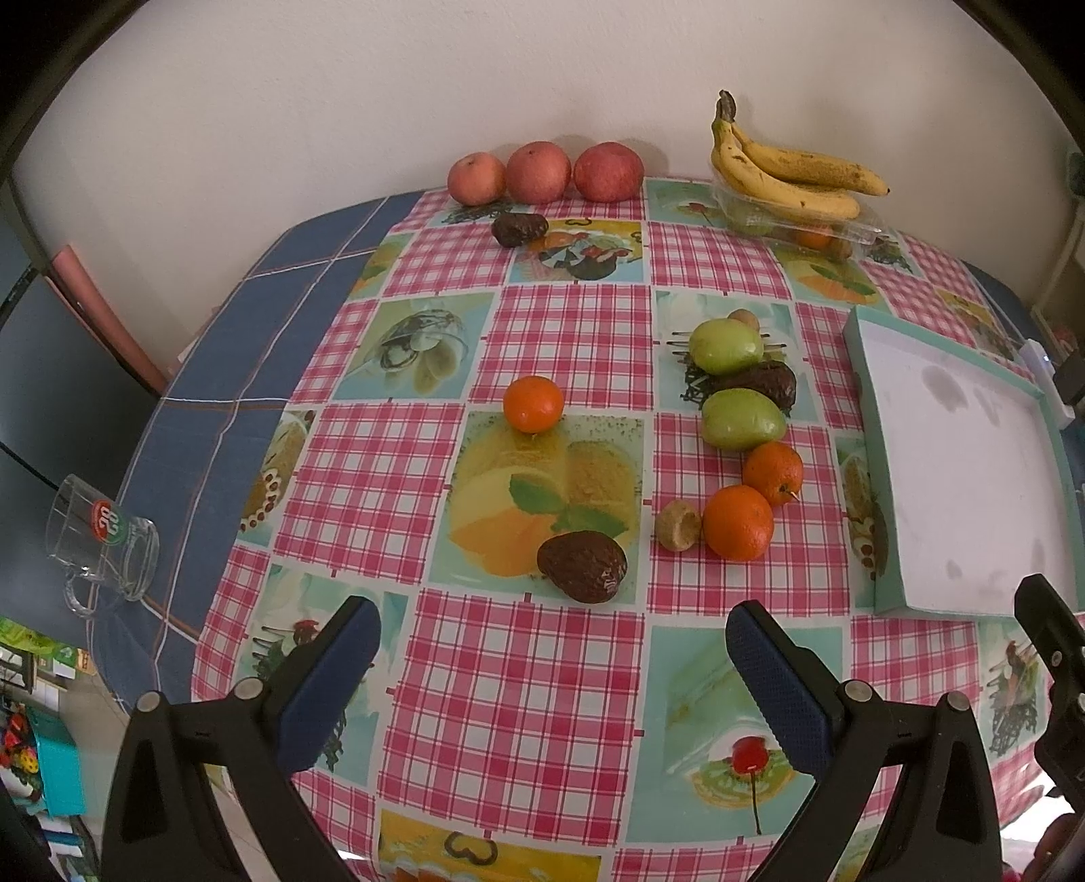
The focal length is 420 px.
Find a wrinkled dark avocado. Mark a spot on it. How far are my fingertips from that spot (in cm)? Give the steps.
Where the fingertips would meet: at (548, 586), depth ≈ 13.1 cm
Wrinkled dark avocado: at (584, 567), depth ≈ 19.0 cm
Ahead = object depth - fingertip depth = 19.0 - 13.1 = 5.9 cm
Right of the fingertips ≈ 1.6 cm
Down from the fingertips ≈ 0.7 cm
Total distance = √(ahead² + right² + down²) = √(5.9² + 1.6² + 0.7²) = 6.2 cm
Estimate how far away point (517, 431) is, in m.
0.261
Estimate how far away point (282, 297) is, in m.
0.394
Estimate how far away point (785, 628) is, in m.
0.186
